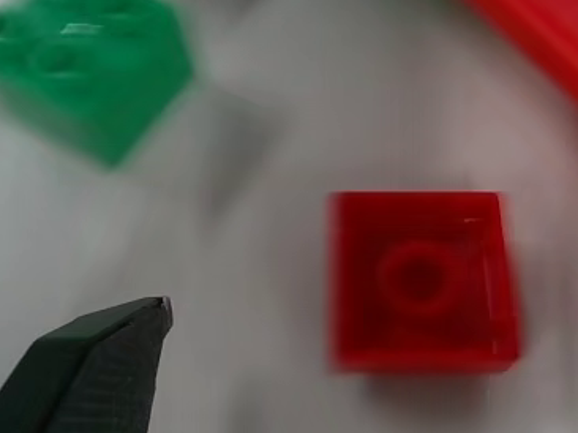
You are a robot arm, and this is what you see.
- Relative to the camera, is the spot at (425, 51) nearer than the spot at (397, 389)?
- no
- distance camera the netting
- I don't see the netting anywhere in the frame.
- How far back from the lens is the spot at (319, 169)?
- 13.4 centimeters
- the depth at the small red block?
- 11.7 centimeters
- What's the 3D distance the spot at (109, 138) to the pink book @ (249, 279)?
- I can't answer that: there isn't a pink book in the photo.
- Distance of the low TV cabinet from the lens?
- I can't see the low TV cabinet here.
